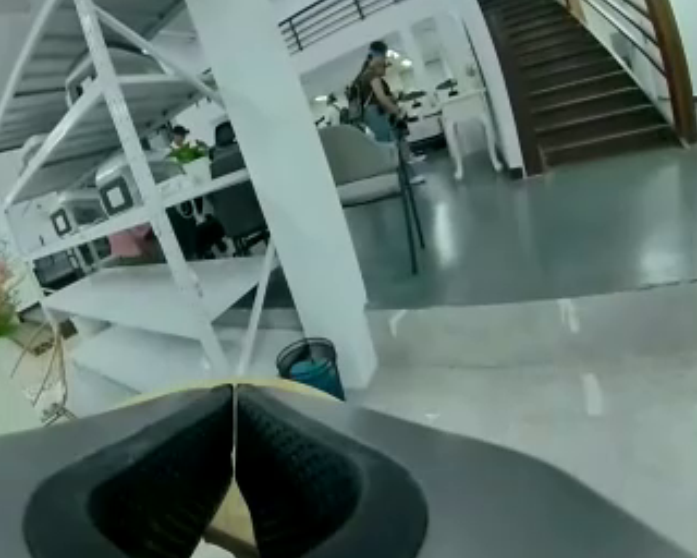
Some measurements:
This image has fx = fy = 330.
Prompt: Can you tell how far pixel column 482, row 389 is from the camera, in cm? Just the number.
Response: 131.9

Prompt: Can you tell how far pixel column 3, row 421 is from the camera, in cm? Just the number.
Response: 26.0

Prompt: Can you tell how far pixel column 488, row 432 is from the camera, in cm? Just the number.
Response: 113.8

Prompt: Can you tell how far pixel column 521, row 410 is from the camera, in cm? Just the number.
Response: 117.1

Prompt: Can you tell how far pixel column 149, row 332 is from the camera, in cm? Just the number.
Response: 203.9

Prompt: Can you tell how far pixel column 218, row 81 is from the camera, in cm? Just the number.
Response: 100.2

